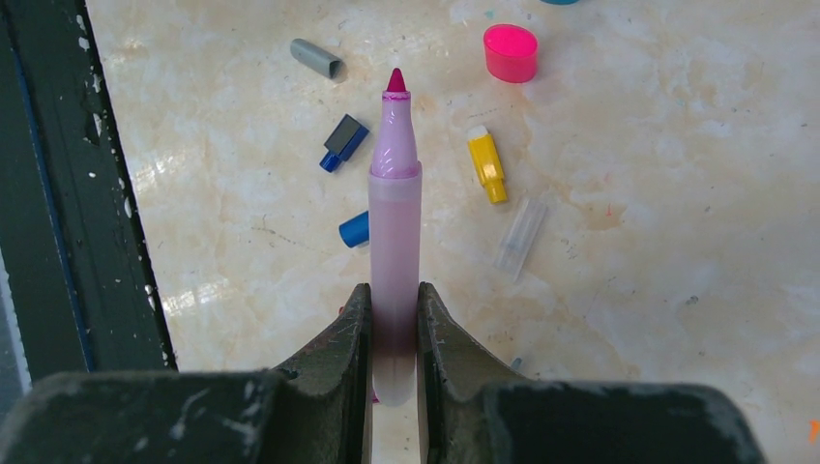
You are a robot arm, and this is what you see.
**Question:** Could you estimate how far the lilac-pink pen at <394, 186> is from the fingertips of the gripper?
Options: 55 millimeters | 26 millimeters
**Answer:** 55 millimeters

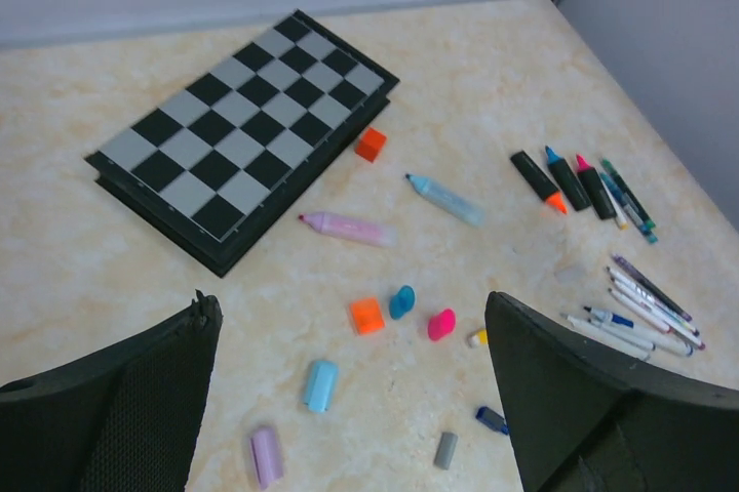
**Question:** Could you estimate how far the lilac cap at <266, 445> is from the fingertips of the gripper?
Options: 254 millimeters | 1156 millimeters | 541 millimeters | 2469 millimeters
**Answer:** 254 millimeters

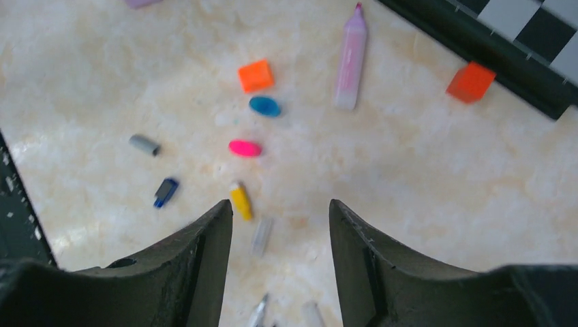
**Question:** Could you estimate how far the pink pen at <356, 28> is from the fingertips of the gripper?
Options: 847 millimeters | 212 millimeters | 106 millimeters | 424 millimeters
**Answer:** 212 millimeters

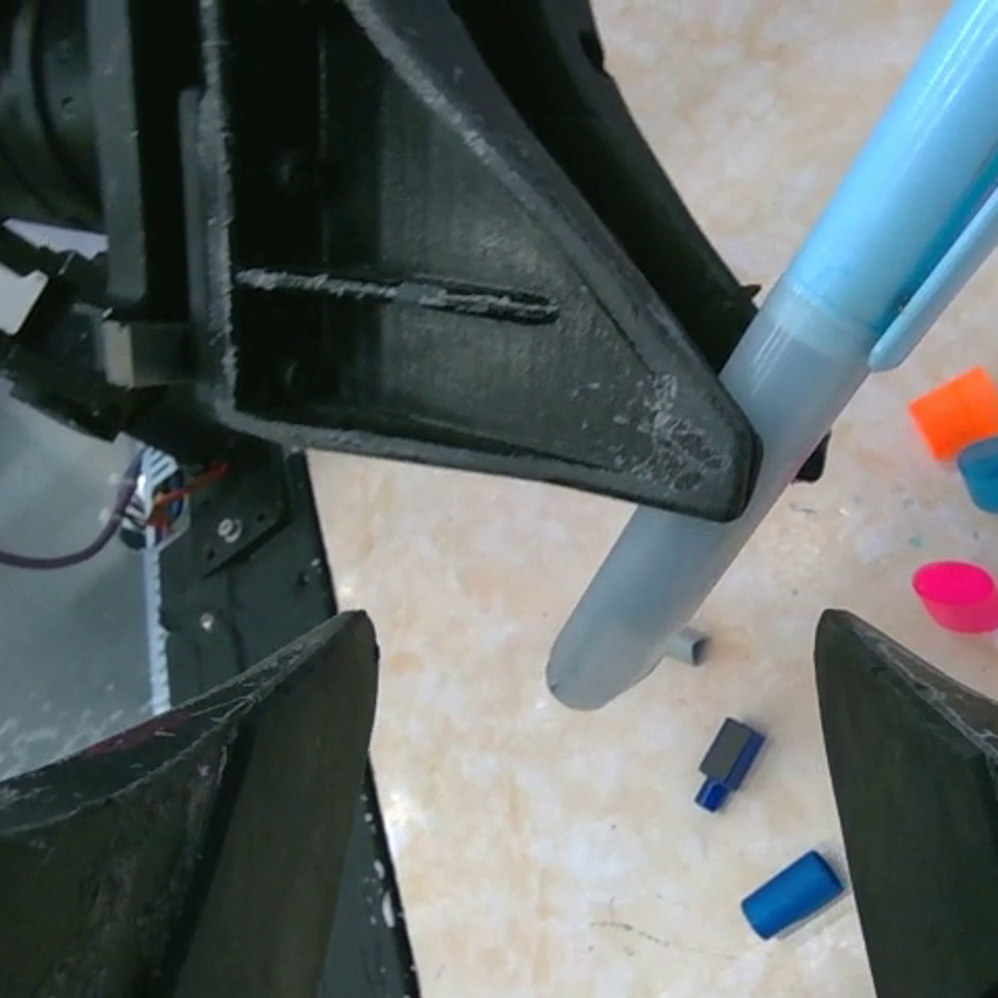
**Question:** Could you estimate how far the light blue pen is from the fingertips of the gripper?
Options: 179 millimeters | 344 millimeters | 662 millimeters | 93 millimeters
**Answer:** 93 millimeters

